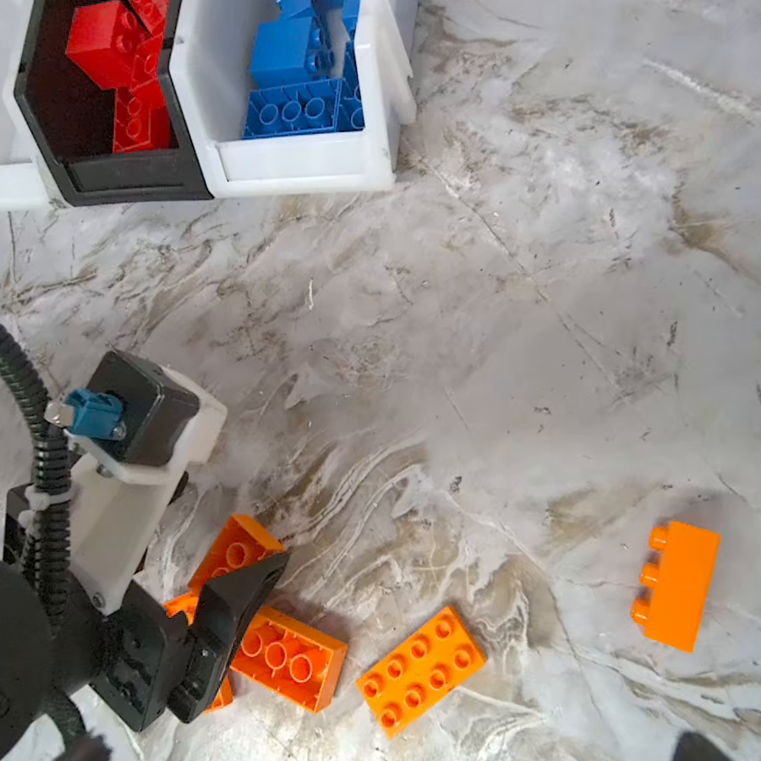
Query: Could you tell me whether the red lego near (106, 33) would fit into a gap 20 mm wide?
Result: Nope.
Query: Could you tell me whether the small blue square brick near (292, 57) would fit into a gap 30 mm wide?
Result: Nope.
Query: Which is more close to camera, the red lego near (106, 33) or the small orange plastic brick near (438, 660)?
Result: The small orange plastic brick.
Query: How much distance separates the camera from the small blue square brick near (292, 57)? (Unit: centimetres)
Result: 34.2 cm.
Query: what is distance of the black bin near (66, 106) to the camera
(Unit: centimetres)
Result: 37.9 cm.
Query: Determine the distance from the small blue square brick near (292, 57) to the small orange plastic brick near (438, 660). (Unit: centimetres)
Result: 33.5 cm.
